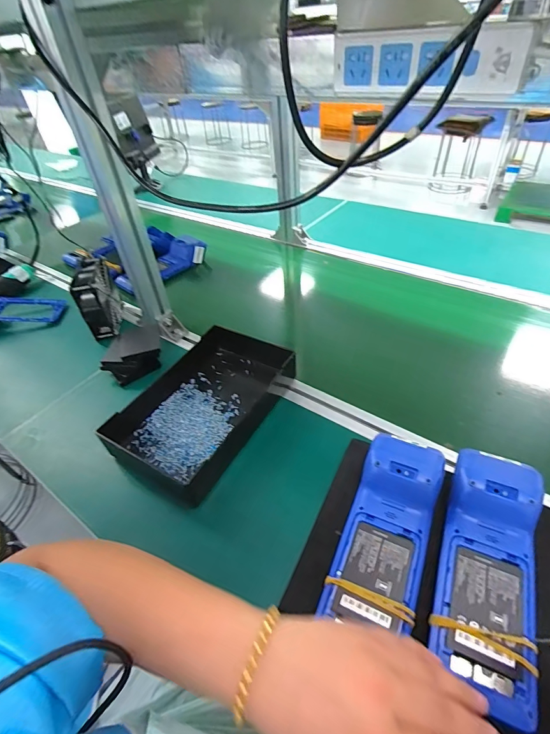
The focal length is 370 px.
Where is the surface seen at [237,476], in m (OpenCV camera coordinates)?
(-0.049, 0.144, 0.489)

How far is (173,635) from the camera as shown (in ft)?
0.922

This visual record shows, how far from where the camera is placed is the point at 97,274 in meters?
0.675

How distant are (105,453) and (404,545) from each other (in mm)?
400

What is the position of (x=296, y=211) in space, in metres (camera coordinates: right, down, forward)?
(0.054, -0.389, 0.925)

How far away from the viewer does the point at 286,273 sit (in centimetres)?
102.9

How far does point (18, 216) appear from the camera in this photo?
1.382 meters

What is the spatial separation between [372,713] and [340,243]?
3.287ft

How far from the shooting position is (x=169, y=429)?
53.0 centimetres

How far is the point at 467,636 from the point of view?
31.8cm

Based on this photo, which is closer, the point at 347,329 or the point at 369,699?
the point at 369,699

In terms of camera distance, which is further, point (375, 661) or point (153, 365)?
point (153, 365)

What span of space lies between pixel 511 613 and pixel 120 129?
157.0 centimetres

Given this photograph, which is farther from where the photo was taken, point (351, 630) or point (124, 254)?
point (124, 254)

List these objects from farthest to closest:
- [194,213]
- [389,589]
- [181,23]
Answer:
[194,213], [181,23], [389,589]

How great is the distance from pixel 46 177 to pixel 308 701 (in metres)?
1.964

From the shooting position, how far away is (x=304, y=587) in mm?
373

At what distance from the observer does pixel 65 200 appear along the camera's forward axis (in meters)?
1.940

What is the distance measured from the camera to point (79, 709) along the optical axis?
26.9 centimetres

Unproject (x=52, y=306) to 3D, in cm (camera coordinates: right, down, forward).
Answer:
(-47.7, -13.0, 79.9)

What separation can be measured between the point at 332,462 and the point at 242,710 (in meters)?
0.295

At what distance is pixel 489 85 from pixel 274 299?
0.778 metres

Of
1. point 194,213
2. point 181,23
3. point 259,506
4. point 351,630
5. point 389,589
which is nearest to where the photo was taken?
point 351,630
